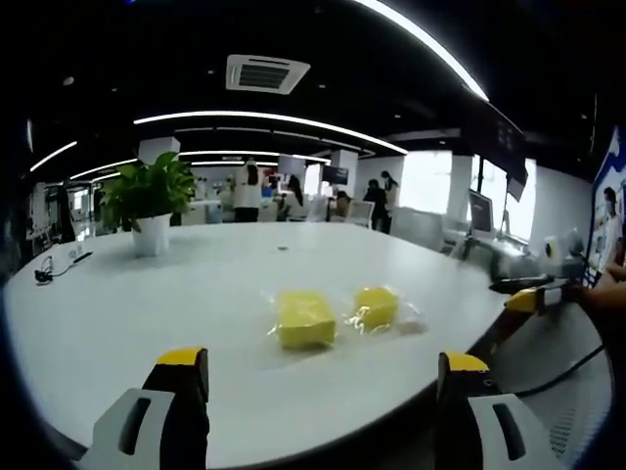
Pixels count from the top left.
Can you tell me which is farther away, the point at <490, 299> or the point at <265, 402>? Answer in a sentence. Answer: Measured from the camera, the farther of the point at <490, 299> and the point at <265, 402> is the point at <490, 299>.
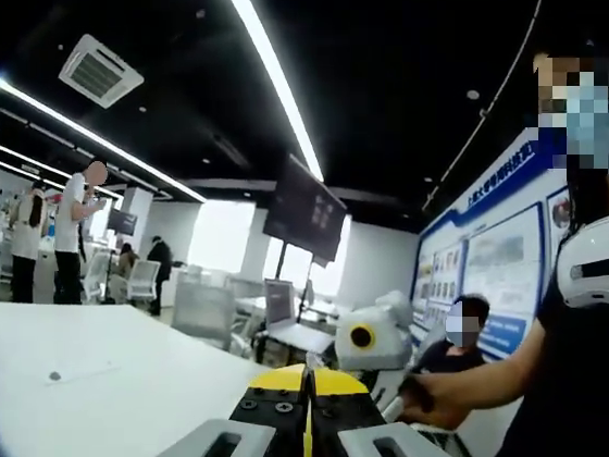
Can you tell me which is farther away, the point at <502, 326> or the point at <371, 283>? Answer in a sentence. Answer: Measured from the camera, the farther of the point at <502, 326> and the point at <371, 283> is the point at <371, 283>.
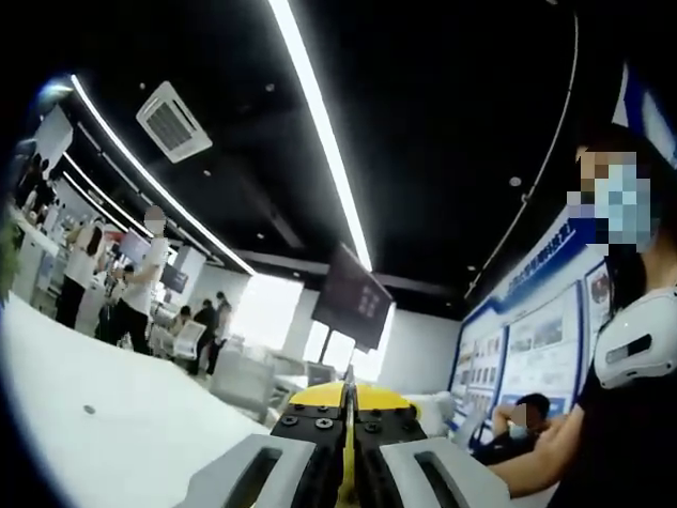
Can you tell me which is farther away, the point at <395, 101> or the point at <488, 281>? Answer in a sentence. Answer: Measured from the camera, the farther of the point at <395, 101> and the point at <488, 281> is the point at <488, 281>.
